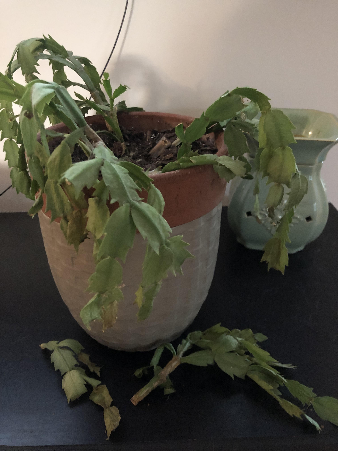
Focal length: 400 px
How much distance separates the camera from the clay pot rim?
(A) 55.1 cm
(B) 29.5 cm
(C) 15.8 cm
-> B
Using depth, how far is the terracotta pot at 183,220 from the clay pot rim at 160,175?
(A) 9.7 cm
(B) 2.1 cm
(C) 21.1 cm
(D) 4.5 cm
-> D
Estimate the camera's range to the terracotta pot at 183,220.
(A) 9.7 cm
(B) 57.9 cm
(C) 17.6 cm
(D) 31.9 cm
-> D
